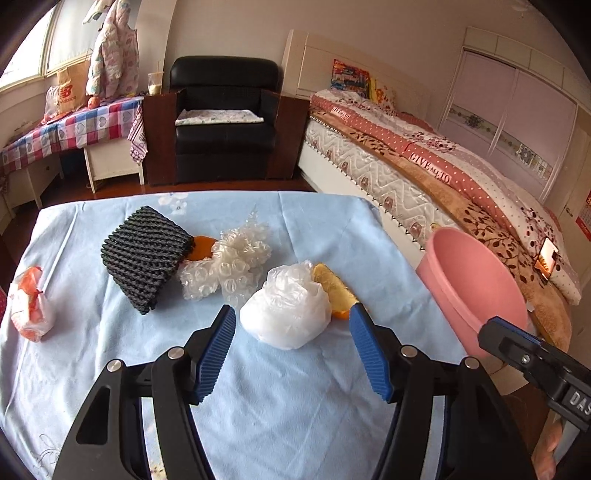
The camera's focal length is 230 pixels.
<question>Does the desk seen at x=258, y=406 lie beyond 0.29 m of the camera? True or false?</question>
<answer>false</answer>
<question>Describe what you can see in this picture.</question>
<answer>My two gripper fingers reach over a table with a light blue cloth holding a dark woven item, some crumpled plastic and a few other small things, with a bed, a black armchair and a pink tub in the room behind.</answer>
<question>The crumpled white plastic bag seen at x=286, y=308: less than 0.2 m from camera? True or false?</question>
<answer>true</answer>
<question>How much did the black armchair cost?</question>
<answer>I can't tell what the armchair cost from a photo.</answer>
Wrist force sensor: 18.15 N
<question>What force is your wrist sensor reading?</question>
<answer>My wrist force sensor reads 18.15 N.</answer>
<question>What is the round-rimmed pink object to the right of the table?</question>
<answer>It's a pink tub or bucket that looks like plastic.</answer>
